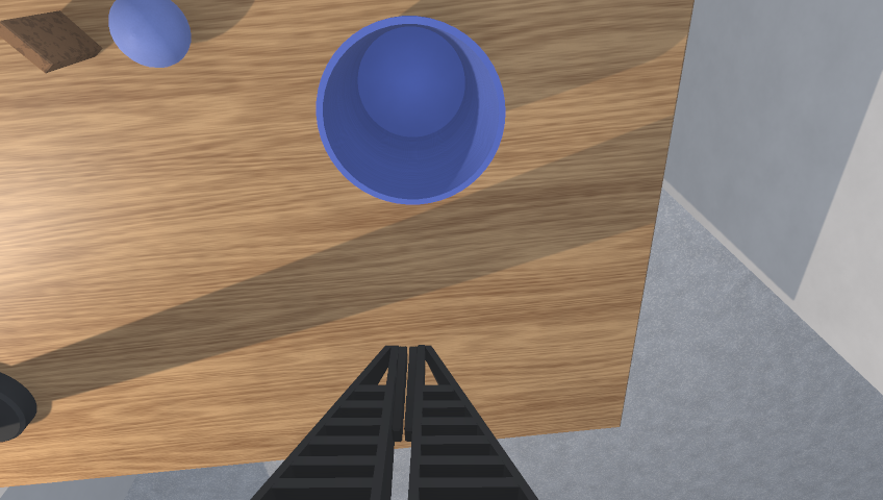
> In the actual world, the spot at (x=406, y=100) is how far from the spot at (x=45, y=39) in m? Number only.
0.213
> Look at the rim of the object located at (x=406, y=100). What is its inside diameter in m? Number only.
0.096
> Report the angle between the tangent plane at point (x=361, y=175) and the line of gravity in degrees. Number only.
6
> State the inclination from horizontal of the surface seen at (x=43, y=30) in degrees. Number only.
90
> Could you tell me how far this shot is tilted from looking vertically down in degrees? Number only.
32
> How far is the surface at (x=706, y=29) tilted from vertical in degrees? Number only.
0
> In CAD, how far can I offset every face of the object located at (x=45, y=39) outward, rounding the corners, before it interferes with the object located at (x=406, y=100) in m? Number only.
0.153
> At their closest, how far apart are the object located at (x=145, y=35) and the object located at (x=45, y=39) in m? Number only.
0.025
